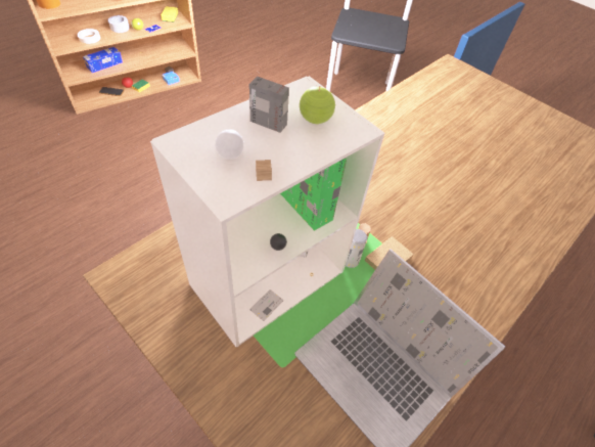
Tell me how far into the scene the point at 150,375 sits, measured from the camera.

64.0in.

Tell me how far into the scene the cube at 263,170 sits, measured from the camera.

28.0in.

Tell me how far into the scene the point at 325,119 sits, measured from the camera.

31.9in.

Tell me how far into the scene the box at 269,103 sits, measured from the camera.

30.5in.

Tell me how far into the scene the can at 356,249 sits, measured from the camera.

46.5in.

